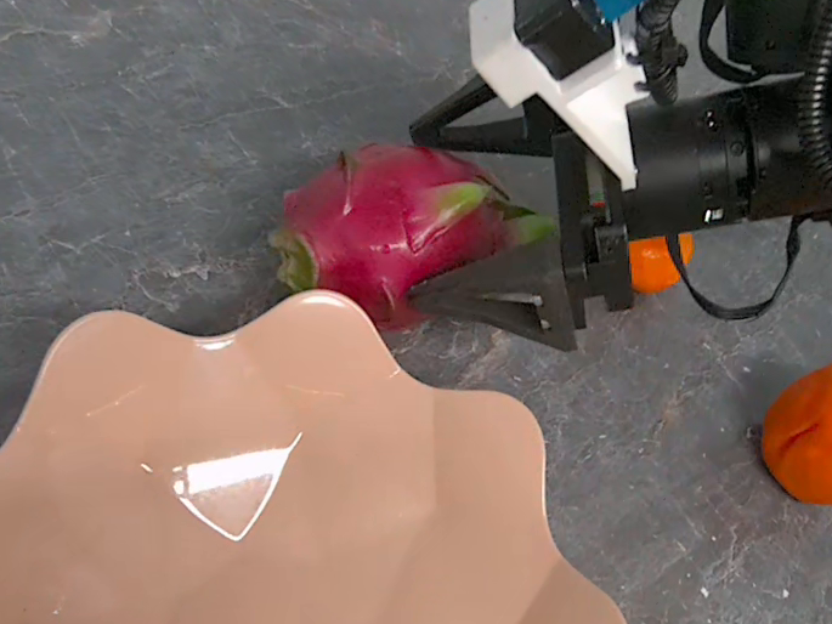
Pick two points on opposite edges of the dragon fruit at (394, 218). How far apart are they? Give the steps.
Real size ≈ 6.5 cm
Opposite edges: (352, 153), (432, 276)
Size in the image = √((432 − 352)² + (276 − 153)²) = 147 px
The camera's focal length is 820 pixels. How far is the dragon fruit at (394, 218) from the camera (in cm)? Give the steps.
Distance = focal length × real size ÷ size in the image = 820 × 6.5 ÷ 147 = 36.3 cm
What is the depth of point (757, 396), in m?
0.520
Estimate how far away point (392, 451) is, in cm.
36.3
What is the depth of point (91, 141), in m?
0.433
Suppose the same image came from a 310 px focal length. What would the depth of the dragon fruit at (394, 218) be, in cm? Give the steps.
Distance = focal length × real size ÷ size in the image = 310 × 6.5 ÷ 147 = 13.7 cm
